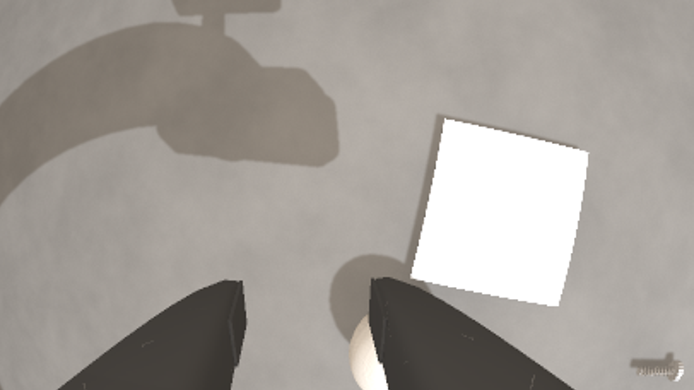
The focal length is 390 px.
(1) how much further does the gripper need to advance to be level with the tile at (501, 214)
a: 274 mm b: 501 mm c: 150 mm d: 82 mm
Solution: d
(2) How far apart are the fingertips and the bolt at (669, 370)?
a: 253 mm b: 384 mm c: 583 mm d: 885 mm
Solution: a
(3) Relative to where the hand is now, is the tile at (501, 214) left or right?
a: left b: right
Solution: b
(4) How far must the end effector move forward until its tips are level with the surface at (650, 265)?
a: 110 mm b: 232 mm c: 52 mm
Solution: c
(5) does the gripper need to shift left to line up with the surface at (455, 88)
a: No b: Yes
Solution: a
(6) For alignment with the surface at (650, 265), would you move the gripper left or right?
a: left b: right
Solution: b
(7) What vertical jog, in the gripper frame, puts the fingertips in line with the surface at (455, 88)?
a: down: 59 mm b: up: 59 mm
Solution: b
